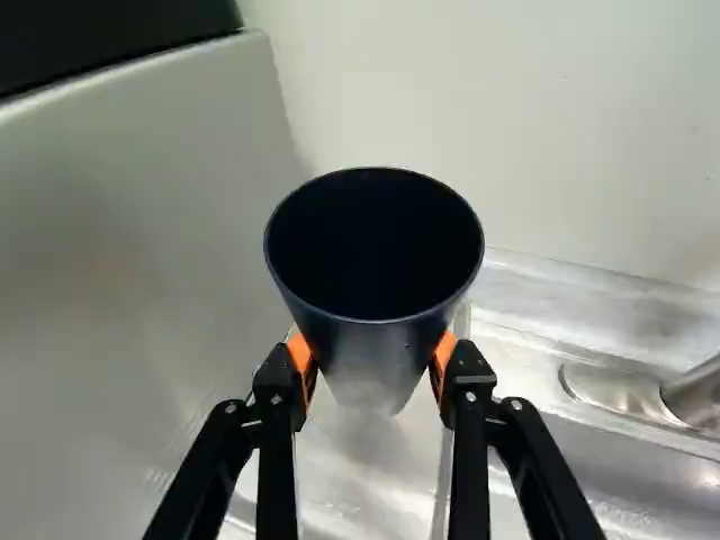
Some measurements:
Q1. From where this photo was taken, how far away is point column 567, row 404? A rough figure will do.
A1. Looking through the camera, point column 567, row 404 is about 32 centimetres away.

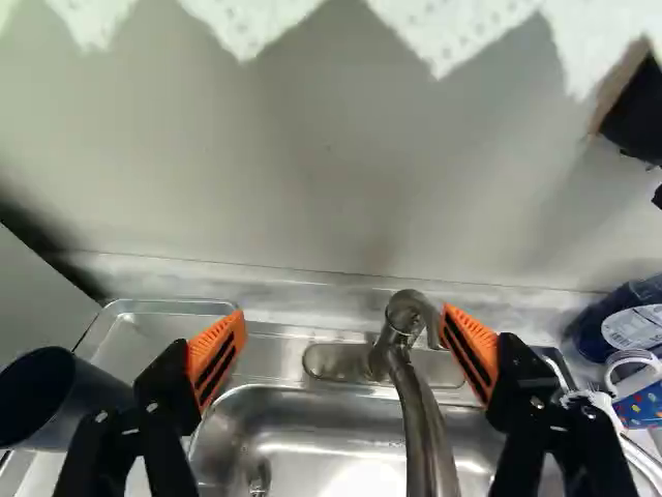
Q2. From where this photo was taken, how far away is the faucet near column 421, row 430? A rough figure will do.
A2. Looking through the camera, the faucet near column 421, row 430 is about 18 centimetres away.

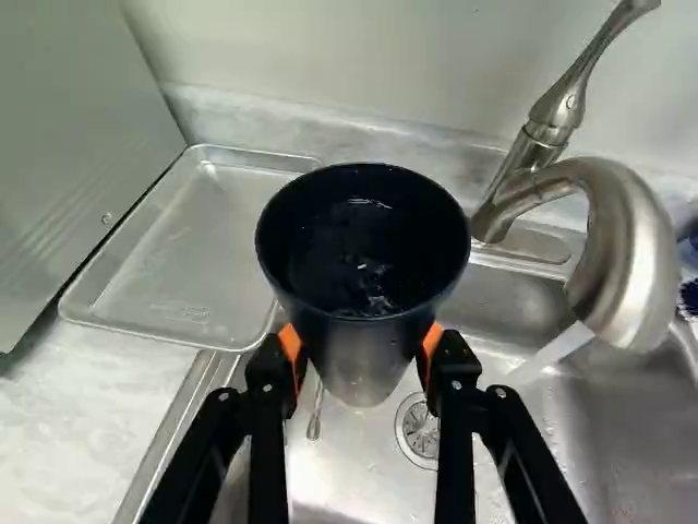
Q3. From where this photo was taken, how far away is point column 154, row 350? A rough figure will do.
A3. Looking through the camera, point column 154, row 350 is about 28 centimetres away.

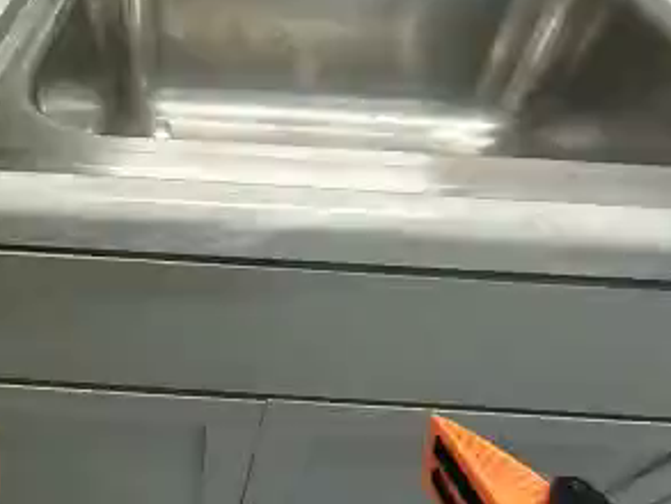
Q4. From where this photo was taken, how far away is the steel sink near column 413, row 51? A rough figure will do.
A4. Looking through the camera, the steel sink near column 413, row 51 is about 75 centimetres away.

